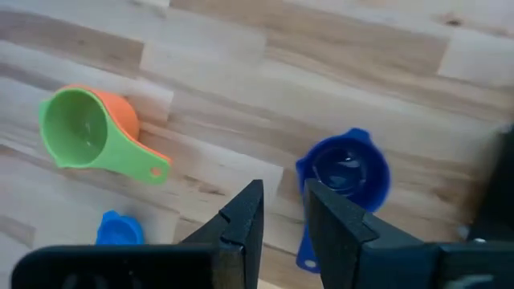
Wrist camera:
State whether the purple cup at (347, 172) appears left or right of the gripper.
right
If the gripper moves 60 mm in the direction it points, is it still short of the purple cup at (347, 172), or not?
Yes.
